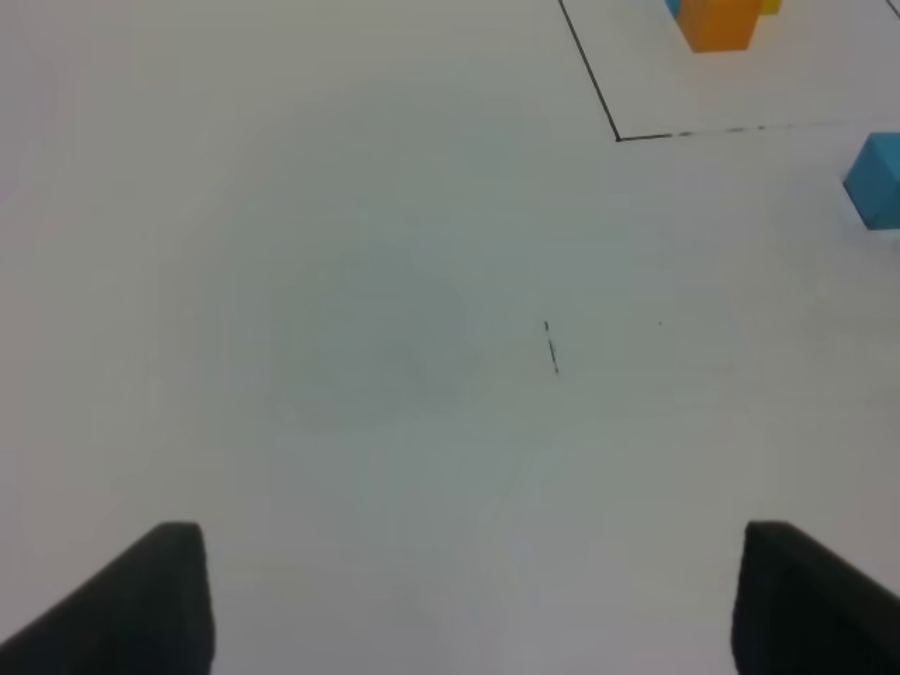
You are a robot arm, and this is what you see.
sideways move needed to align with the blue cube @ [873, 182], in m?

Measured left/right from the fingertips, the blue cube @ [873, 182] sits 0.234m right.

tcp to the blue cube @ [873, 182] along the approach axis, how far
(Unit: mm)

Only counting the approach direction, the blue cube @ [873, 182] is forward of the fingertip plane by 380mm.

